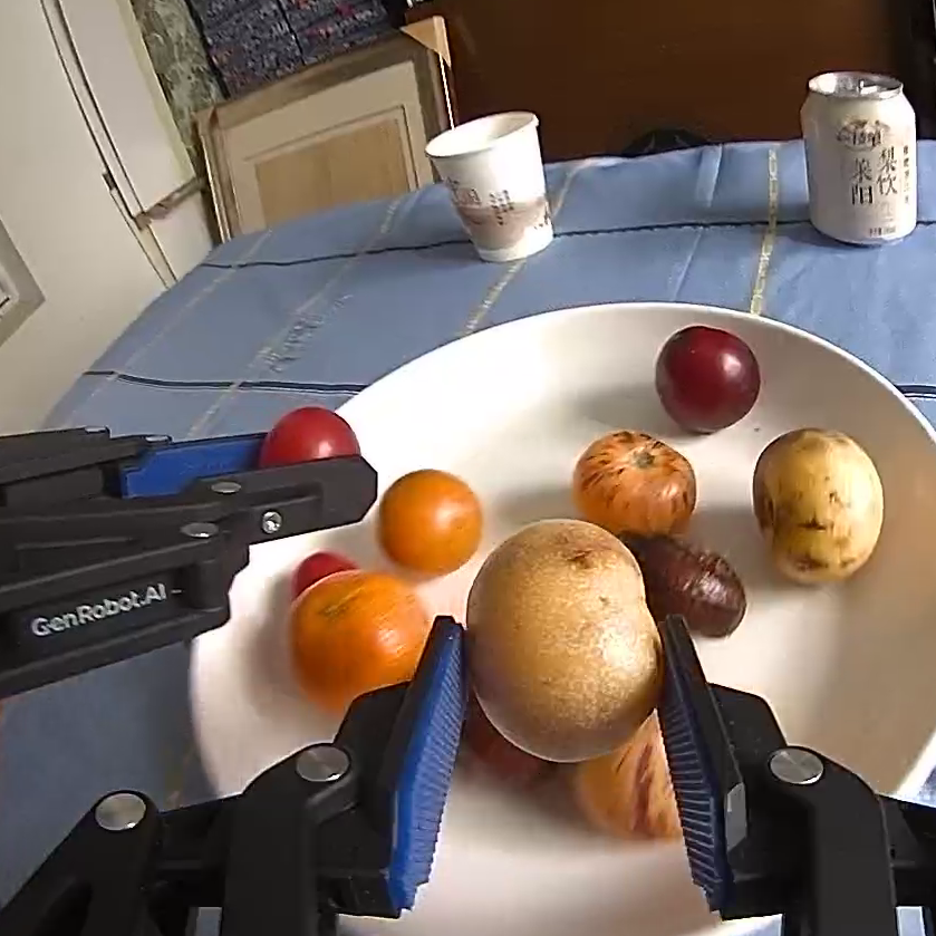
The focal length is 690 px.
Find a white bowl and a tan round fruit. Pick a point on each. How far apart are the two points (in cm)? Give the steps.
White bowl: pixel (865, 666), depth: about 17.3 cm
Tan round fruit: pixel (567, 661), depth: about 10.7 cm
Gap across the image: about 8.7 cm
Depth gap = 17.3 - 10.7 = 6.6 cm
Straight-line distance = sqrt(gap across the image^2 + depth gap^2) = sqrt(8.7^2 + 6.6^2) = 10.9 cm
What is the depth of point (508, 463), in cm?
28.0
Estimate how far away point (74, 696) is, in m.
0.250
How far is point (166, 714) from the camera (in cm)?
23.3
